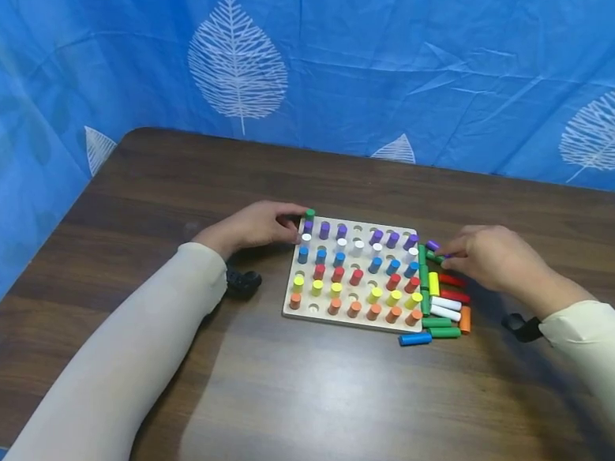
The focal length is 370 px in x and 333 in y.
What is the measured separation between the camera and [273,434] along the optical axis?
42.2 centimetres

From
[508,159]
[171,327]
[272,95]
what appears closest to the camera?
[171,327]

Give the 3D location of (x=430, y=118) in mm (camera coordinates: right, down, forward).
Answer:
(209, -214, 641)

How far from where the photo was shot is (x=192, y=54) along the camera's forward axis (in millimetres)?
573

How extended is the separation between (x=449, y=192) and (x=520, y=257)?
26.6 cm

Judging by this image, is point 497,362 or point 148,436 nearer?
point 148,436

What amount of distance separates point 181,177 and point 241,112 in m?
0.171

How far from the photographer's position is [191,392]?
0.444 metres

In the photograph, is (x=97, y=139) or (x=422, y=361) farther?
(x=97, y=139)

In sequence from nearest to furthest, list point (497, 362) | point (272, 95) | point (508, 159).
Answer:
1. point (497, 362)
2. point (272, 95)
3. point (508, 159)

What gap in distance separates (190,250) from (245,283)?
0.320ft

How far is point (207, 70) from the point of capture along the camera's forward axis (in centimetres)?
58.9

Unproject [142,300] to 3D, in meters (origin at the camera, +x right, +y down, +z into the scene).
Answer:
(-0.168, 0.079, 0.372)

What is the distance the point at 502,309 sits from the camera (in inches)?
21.32

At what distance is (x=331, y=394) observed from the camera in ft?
1.495

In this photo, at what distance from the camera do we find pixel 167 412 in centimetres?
42.9

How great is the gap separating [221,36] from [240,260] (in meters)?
0.369

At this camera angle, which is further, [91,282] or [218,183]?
[218,183]

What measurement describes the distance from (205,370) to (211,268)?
14.7 centimetres

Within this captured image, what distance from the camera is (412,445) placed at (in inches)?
16.89

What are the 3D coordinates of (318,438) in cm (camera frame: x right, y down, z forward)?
(1.1, 26.4, 42.4)

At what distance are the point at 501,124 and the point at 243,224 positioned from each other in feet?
1.546

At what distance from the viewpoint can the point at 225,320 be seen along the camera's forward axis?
0.507 metres
